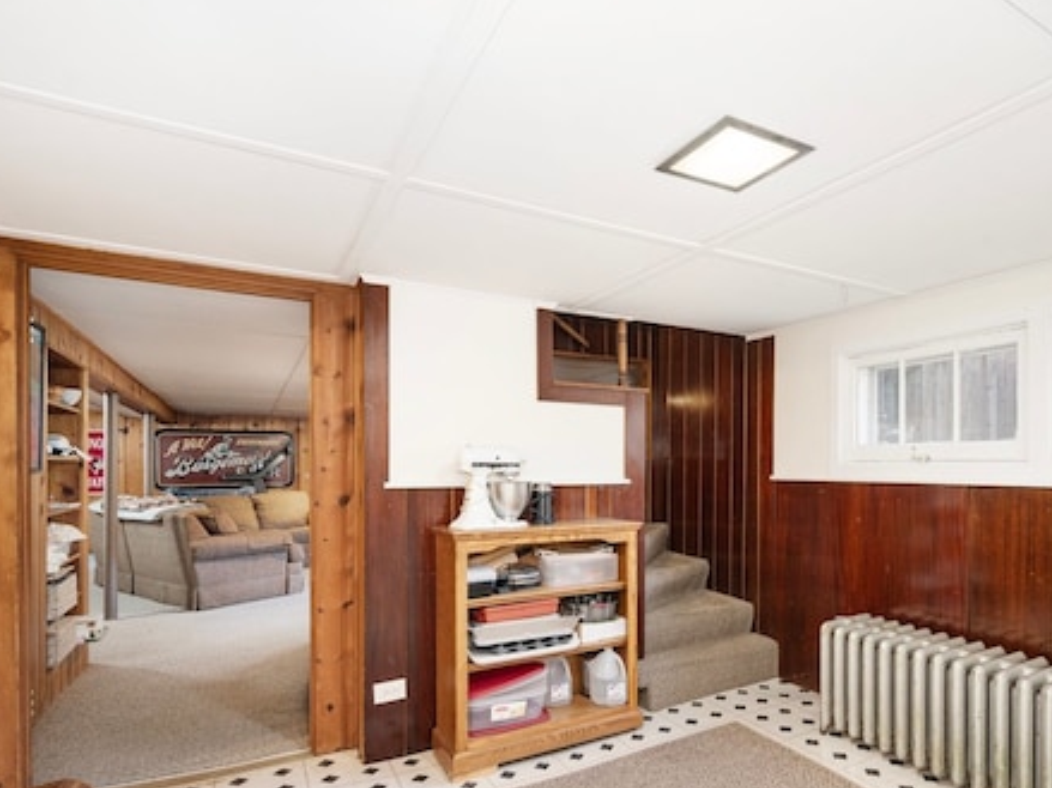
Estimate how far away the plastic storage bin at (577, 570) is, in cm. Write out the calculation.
Edges: (539, 568), (617, 565)
True size ≈ 38.2 cm
Size in pixels = √((617 − 539)² + (568 − 565)²) = 78 px
Focal length ≈ 630 px
Distance from the camera = focal length × true size ÷ size in pixels = 630 × 38.2 ÷ 78 = 308.5 cm
